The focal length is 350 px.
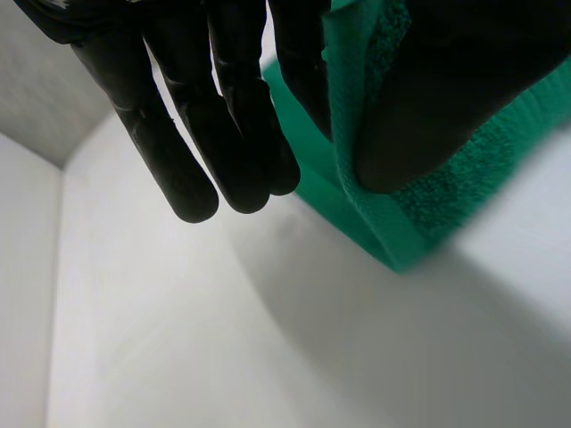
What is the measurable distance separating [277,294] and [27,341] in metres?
0.292

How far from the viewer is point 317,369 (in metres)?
0.187

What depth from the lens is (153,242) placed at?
0.345 m

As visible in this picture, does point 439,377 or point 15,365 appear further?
point 15,365

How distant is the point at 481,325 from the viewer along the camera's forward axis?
0.514 ft

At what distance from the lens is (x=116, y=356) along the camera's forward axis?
0.288 meters

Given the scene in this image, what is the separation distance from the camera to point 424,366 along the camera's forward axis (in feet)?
0.526

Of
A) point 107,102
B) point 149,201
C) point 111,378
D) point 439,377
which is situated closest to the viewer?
point 439,377

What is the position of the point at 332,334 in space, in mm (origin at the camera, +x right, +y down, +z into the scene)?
(25, 65, 193)

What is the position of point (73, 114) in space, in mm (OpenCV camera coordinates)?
(-397, -191, 648)

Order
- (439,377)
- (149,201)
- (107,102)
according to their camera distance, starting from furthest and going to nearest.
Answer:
(107,102)
(149,201)
(439,377)

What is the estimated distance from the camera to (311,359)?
0.191m

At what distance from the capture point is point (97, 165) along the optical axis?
56.6 centimetres

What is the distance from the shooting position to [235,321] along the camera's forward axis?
23.5 centimetres

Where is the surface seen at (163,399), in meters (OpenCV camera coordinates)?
(-0.083, 0.123, 0.235)

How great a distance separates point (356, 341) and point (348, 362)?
11 mm

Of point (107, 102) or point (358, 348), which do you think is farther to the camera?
point (107, 102)

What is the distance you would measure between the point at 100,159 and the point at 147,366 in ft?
1.400

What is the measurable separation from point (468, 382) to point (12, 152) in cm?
72.1

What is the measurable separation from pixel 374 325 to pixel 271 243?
0.097m

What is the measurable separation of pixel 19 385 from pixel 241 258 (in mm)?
245

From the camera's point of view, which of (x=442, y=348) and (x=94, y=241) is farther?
(x=94, y=241)

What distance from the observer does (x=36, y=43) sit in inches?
22.51
